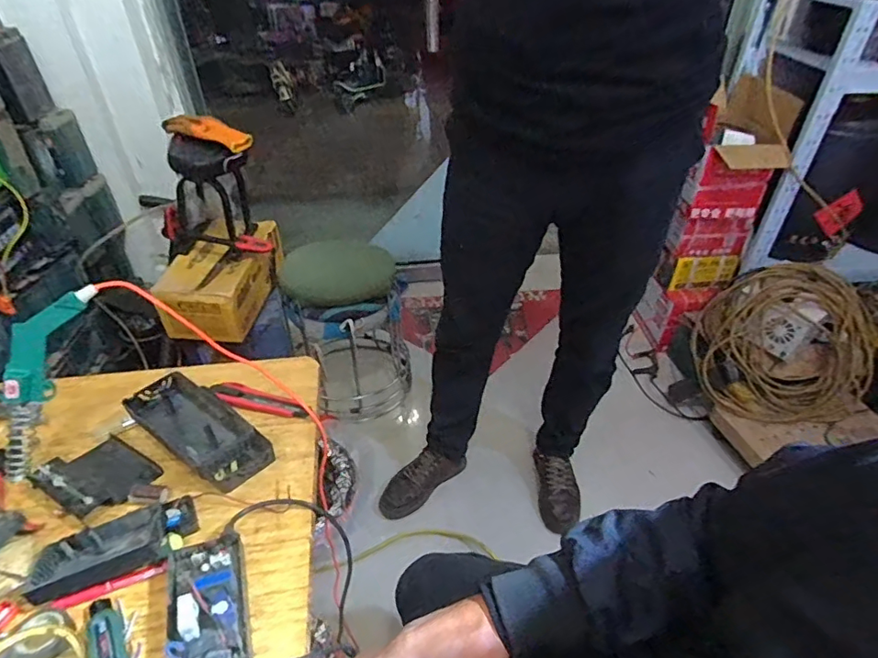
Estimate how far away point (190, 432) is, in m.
0.655
